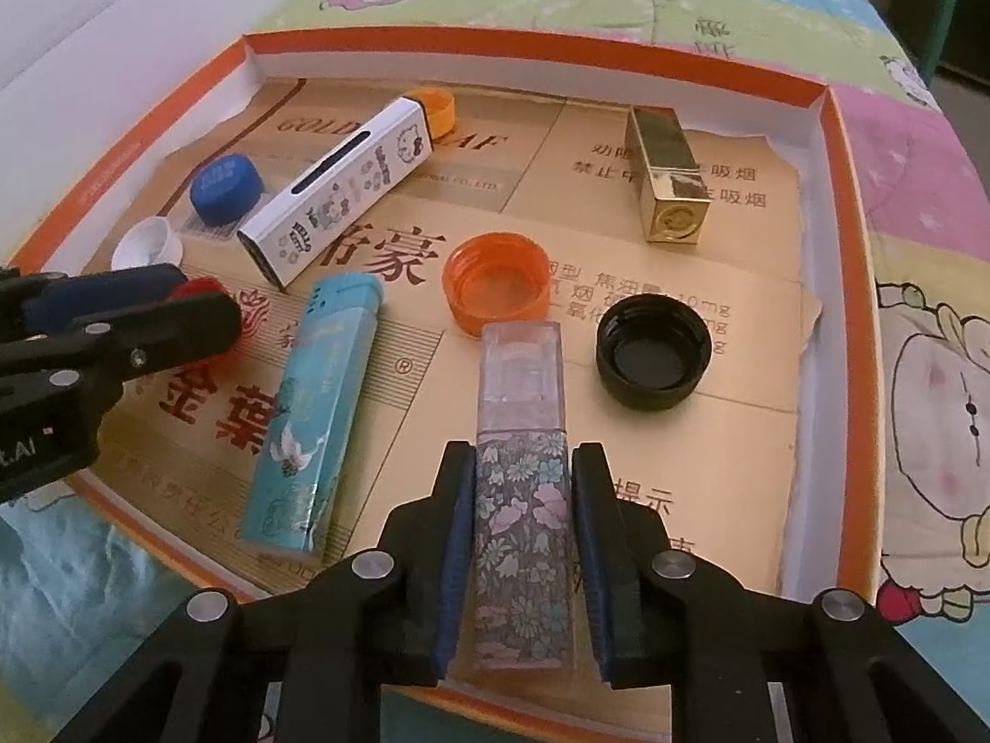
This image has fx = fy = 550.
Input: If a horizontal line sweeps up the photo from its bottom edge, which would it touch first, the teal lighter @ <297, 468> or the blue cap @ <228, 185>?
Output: the teal lighter
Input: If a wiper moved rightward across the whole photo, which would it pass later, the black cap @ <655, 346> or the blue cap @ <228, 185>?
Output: the black cap
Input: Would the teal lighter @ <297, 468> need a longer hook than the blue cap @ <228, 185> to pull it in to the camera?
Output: no
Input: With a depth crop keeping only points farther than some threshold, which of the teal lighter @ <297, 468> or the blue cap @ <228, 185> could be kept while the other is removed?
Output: the blue cap
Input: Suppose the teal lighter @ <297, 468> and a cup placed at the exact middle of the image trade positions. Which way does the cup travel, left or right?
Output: left
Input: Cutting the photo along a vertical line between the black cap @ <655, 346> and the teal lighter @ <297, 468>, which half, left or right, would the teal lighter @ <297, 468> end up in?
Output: left
